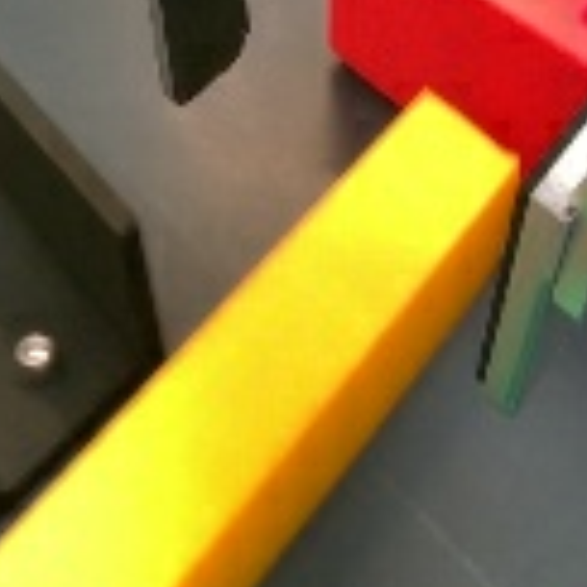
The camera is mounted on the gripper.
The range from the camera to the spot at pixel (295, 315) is 20.3 centimeters.
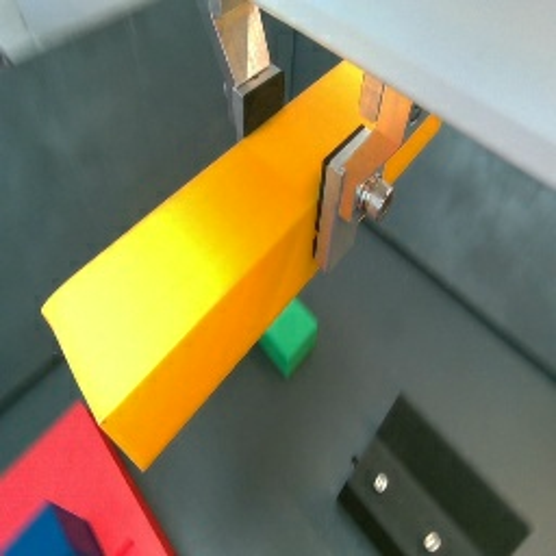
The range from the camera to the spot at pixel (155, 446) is 11.9 centimeters.
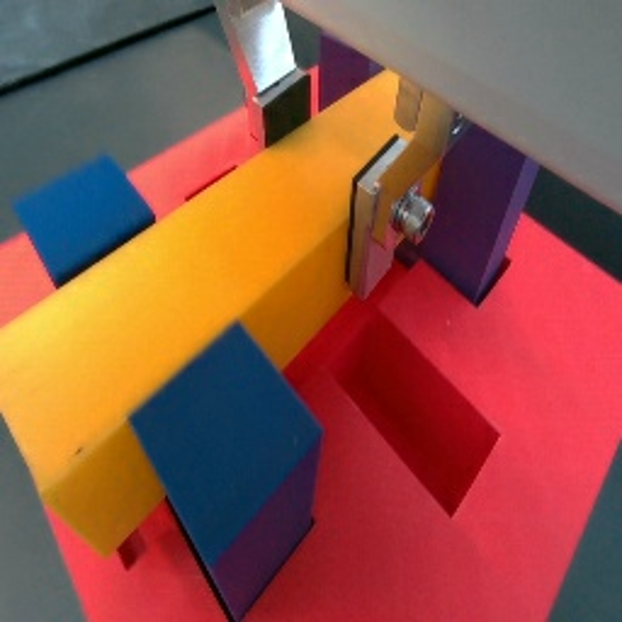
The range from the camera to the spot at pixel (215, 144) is 22.1 centimeters.
